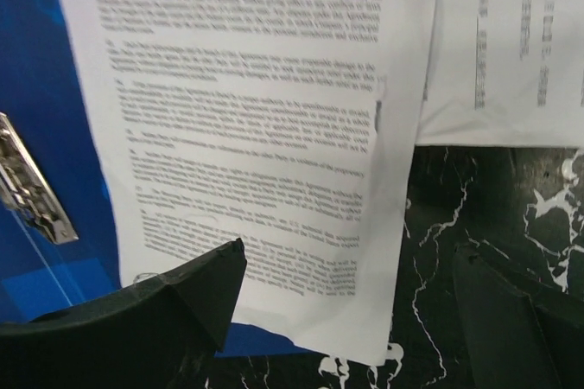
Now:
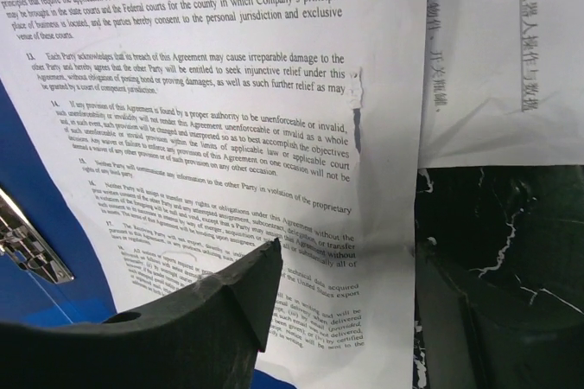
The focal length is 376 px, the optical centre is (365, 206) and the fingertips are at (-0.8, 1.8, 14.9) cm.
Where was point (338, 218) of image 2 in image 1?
[353, 181]
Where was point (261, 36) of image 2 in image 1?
[314, 47]
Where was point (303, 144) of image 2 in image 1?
[335, 125]
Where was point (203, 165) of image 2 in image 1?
[244, 139]
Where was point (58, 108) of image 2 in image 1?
[120, 86]
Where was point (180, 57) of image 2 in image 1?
[245, 55]
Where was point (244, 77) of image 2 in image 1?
[294, 74]
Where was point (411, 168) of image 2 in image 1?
[408, 145]
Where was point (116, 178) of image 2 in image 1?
[157, 148]
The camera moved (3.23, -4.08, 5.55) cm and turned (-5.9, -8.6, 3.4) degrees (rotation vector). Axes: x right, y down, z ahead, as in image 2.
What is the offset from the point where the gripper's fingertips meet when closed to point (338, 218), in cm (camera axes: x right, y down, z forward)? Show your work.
Same point in image 1: (353, 181)
Lens distortion: small
Corrected for the turn = (353, 181) rotated by (5.9, 8.6, -3.4) degrees = (407, 140)
Shift in y = 140 − 218 = -78 px
Pixels from centre = 140 − 206 = -66 px
Depth = (focal length × move down − pixels from centre × move ahead) / shift = (376 × (-4.08) − (-66) × 5.55) / (-78) = (-1534.08 − (-366.3)) / (-78) = -1167.78 / (-78) = 15.0 cm
Right of the camera = (x − centre x) × depth / focal length = (338 − 365) × 15.0 / 376 = -1.1 cm
Down from the camera = (y − centre y) × depth / focal length = (218 − 206) × 15.0 / 376 = 0.5 cm
Offset = (right, down, depth) − fingertips = (-1.1, 0.5, 15.0) − (-0.8, 1.8, 14.9) = (-0.3, -1.3, 0.1) cm
Between the fingers? maybe
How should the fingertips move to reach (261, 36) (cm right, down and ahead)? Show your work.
Same point in image 1: (314, 47)
Lens distortion: small
Corrected for the turn = (314, 47) rotated by (5.9, 8.6, -3.4) degrees = (359, 3)
Shift in x = 359 − 261 = 98 px
Pixels from centre = 359 − 365 = -6 px
Depth = (focal length × move right − pixels from centre × move ahead) / shift = (376 × 3.23 − (-6) × 5.55) / 98 = (1214.48 − (-33.3)) / 98 = 1247.78 / 98 = 12.7 cm
Right of the camera = (x − centre x) × depth / focal length = (261 − 365) × 12.7 / 376 = -3.5 cm
Down from the camera = (y − centre y) × depth / focal length = (36 − 206) × 12.7 / 376 = -5.7 cm
Offset = (right, down, depth) − fingertips = (-3.5, -5.7, 12.7) − (-0.8, 1.8, 14.9) = (-2.7, -7.5, -2.2) cm
Between the fingers? no
